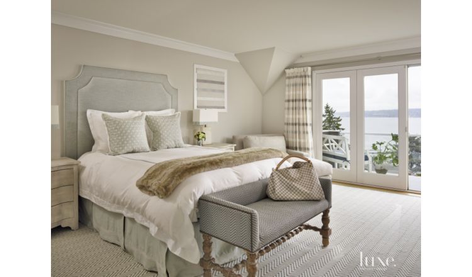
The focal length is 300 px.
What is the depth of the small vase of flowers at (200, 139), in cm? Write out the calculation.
Edges: (200, 131), (200, 146)
Physical size ≈ 23.5 cm
Apparent size = 146 - 131 = 15 px
Depth = focal length * physical size / apparent size = 300 * 23.5 / 15 = 470.0 cm
